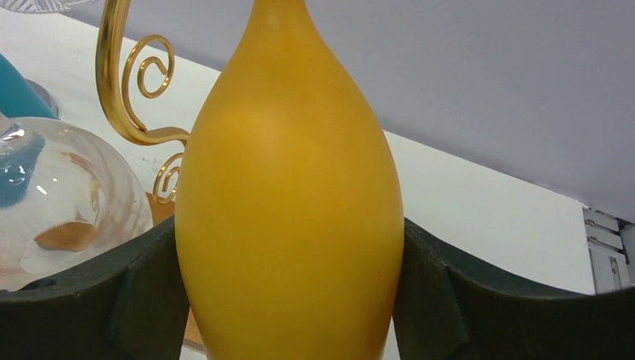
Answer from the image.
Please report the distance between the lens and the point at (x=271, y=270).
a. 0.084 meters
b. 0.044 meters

a.

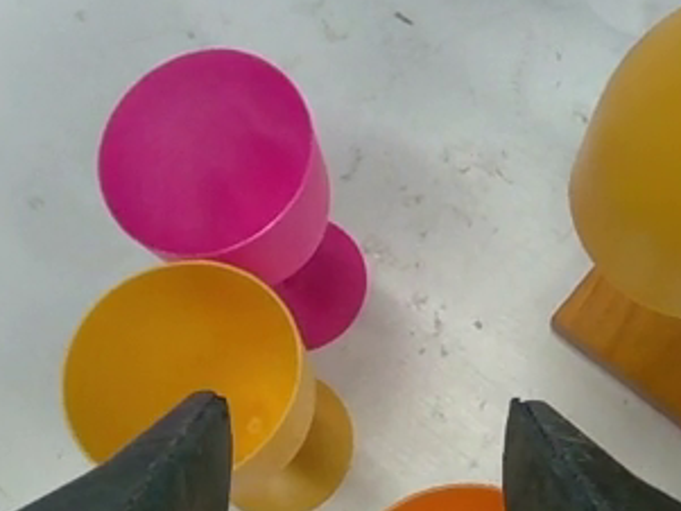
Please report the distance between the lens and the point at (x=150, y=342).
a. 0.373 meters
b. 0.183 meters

a.

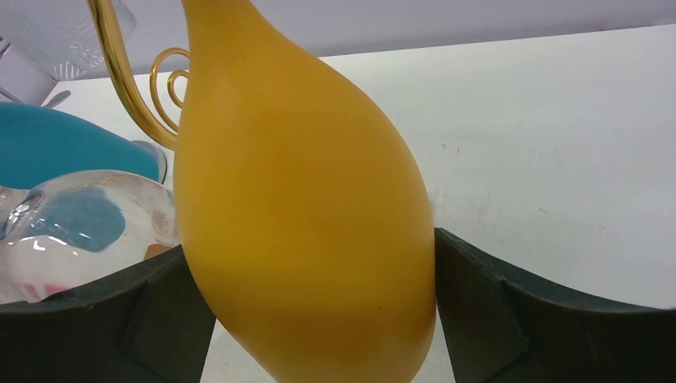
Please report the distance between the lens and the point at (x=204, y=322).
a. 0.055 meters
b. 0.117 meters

b.

